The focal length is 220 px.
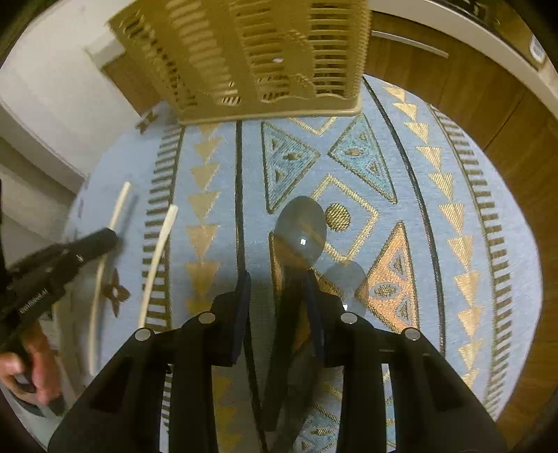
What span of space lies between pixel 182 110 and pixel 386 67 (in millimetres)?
356

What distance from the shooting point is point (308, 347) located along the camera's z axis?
0.387ft

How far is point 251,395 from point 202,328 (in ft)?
0.289

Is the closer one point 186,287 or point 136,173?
point 186,287

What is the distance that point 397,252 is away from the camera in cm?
12.6

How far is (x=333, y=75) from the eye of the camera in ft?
0.419

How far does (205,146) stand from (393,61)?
0.361 meters

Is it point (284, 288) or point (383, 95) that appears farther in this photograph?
point (383, 95)

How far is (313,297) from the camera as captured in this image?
0.298ft

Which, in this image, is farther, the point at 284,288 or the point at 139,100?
the point at 139,100

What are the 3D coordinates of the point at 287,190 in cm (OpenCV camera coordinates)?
(0.7, -2.6, 15.1)

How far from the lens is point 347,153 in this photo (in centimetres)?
15.3

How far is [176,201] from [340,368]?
176mm

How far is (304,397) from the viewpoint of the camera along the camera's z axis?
10.7 centimetres

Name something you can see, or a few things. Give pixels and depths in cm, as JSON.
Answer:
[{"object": "shiny metal spoon", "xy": [301, 223], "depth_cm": 13.9}, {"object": "beige slotted plastic basket", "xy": [265, 52], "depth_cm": 11.2}]

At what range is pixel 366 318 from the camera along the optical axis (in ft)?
0.386

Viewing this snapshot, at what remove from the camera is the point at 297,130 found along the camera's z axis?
167mm

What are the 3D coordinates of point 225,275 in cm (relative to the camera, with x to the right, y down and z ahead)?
(-3.6, 3.3, 14.0)
